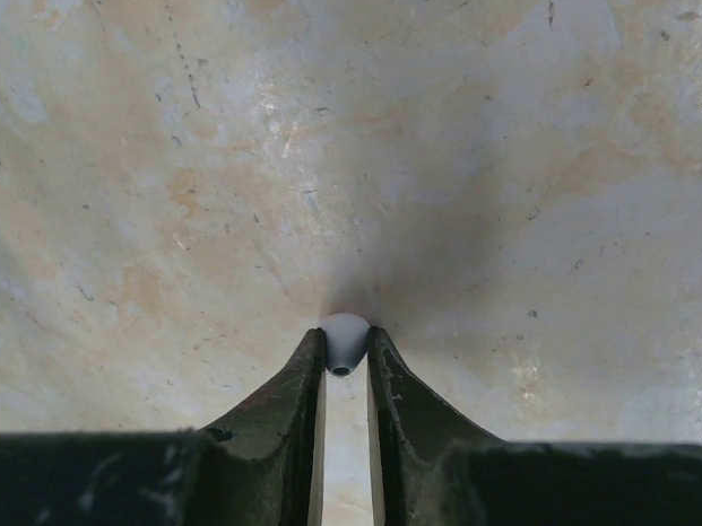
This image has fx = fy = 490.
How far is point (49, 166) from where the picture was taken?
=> about 15.8 cm
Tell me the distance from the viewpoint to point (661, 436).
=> about 13.7 cm
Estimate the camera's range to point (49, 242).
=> about 17.7 cm
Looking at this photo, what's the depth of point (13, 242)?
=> about 18.3 cm
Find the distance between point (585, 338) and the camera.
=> about 12.9 cm
